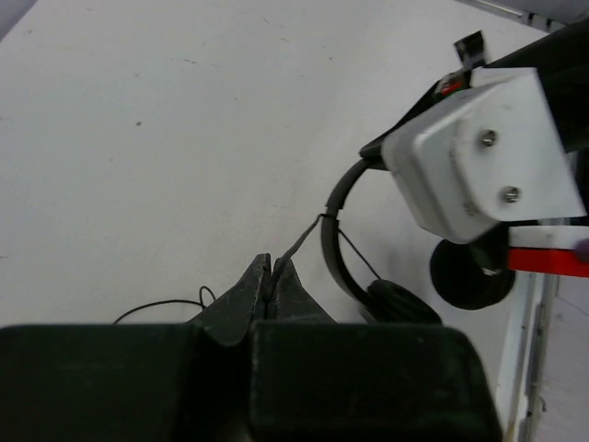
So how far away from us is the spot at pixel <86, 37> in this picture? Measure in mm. 475
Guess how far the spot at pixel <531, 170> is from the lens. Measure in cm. 10.9
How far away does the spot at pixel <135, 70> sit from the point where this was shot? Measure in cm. 46.4
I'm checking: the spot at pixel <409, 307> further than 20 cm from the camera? Yes.
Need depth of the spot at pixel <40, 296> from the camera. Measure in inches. 14.4
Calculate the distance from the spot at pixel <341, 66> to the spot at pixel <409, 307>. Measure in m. 0.353
